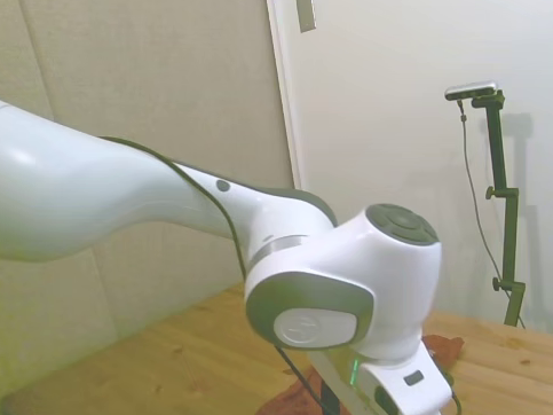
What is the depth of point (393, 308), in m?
0.39
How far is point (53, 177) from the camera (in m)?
0.30
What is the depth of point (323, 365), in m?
0.54
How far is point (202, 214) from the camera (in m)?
0.44
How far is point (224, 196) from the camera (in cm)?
44.3
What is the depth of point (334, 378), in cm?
52.0
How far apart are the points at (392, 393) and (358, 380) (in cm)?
3.8
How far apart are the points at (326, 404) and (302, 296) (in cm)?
26.7
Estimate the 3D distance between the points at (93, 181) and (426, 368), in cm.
33.7
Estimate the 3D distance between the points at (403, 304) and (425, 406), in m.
0.10
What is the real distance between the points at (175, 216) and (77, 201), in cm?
12.4
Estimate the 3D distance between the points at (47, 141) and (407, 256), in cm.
27.8
